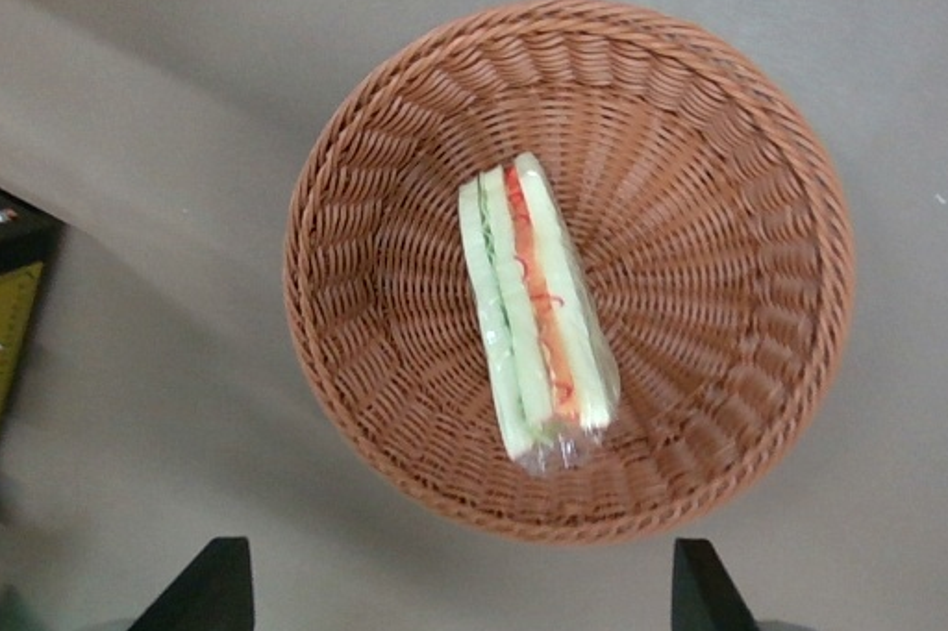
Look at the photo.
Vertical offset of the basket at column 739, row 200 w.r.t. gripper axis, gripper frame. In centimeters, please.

7.7 cm up

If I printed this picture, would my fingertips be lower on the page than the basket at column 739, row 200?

Yes

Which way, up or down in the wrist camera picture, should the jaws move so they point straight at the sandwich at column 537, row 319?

Up

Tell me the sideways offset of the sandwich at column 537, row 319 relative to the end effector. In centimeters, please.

2.1 cm to the right

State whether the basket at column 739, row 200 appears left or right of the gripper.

Right

